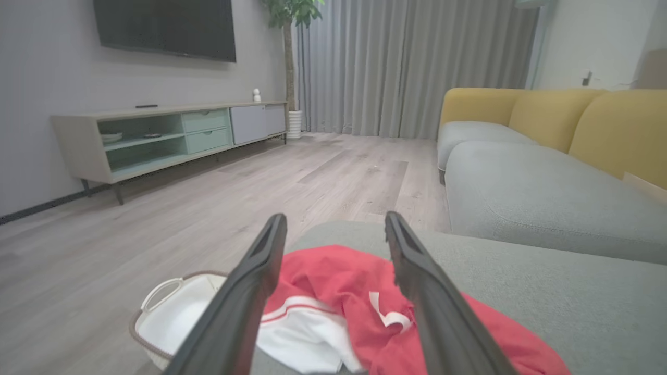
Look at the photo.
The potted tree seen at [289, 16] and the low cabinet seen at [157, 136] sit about 2.28m from each other.
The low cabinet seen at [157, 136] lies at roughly 1.61m from the camera.
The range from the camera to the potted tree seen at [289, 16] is 2.94m.
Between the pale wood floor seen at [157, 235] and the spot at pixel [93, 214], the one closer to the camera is the pale wood floor seen at [157, 235].
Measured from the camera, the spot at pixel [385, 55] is 3.37m away.
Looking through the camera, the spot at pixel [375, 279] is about 0.30m away.
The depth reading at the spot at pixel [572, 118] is 1.34m.
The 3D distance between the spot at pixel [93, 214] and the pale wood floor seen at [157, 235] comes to 0.53m.
